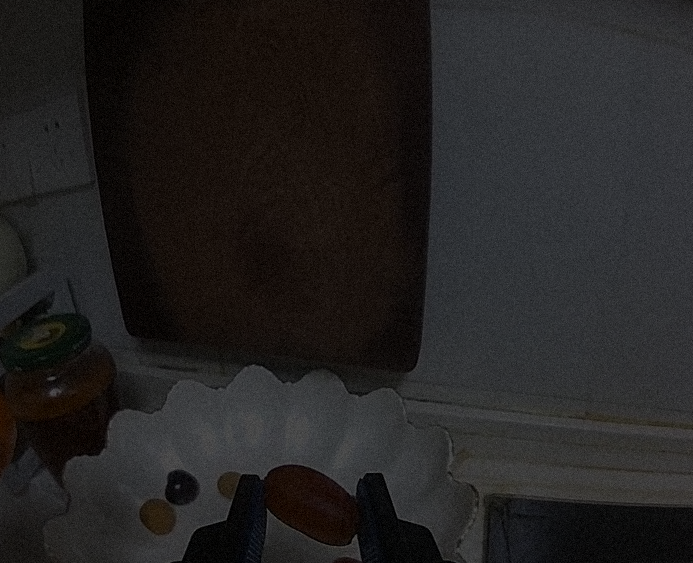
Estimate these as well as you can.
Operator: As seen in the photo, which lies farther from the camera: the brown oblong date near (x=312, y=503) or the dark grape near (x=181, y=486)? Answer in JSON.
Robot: {"value": "dark grape"}
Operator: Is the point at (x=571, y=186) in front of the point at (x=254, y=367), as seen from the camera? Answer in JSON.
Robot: {"value": true}
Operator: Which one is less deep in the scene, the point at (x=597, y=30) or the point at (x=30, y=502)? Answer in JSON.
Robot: {"value": "point at (x=597, y=30)"}
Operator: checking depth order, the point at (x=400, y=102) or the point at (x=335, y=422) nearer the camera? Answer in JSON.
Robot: {"value": "point at (x=400, y=102)"}
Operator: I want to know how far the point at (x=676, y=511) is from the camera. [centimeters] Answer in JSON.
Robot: {"value_cm": 28.1}
